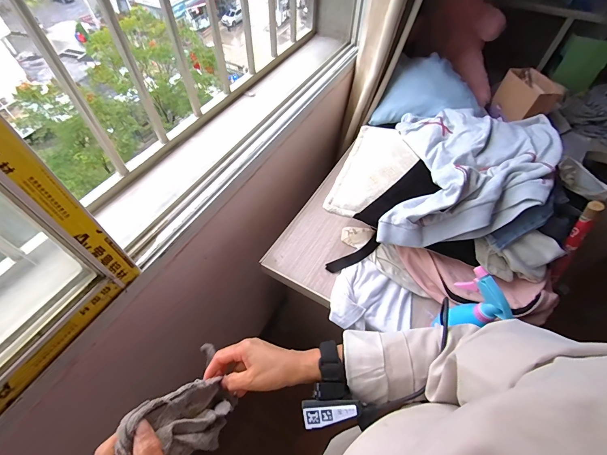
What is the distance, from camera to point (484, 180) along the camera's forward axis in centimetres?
57.6

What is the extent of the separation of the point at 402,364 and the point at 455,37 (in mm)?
1093

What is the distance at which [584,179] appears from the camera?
0.765 meters

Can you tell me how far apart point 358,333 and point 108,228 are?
0.494 meters

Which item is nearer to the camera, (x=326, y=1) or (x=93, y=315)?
(x=93, y=315)

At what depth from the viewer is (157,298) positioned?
0.561m

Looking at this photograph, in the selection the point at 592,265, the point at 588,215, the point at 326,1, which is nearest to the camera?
the point at 588,215

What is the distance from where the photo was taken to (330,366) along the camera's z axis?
1.236 feet

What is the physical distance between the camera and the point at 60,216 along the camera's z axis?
13.88 inches

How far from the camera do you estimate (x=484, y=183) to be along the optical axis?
0.576 metres

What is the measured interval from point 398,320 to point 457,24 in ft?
3.219

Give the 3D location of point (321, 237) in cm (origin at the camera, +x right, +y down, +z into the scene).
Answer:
(4.2, 2.5, 72.7)

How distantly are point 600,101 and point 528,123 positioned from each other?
19.83 inches

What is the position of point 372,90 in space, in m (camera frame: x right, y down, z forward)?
(0.200, -0.393, 0.879)

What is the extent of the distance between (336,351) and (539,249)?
18.09 inches

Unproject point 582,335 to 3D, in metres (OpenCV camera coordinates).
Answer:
(1.711, 0.664, 1.872)

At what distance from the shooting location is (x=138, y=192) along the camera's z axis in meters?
0.638

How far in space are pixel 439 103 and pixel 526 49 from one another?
2.191 feet

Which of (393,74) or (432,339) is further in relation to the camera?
(393,74)

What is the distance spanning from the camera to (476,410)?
188mm

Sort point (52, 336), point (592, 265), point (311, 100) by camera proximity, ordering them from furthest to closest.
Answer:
point (592, 265), point (311, 100), point (52, 336)

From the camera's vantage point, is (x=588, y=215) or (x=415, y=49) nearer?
(x=588, y=215)

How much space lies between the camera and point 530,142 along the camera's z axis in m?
0.637
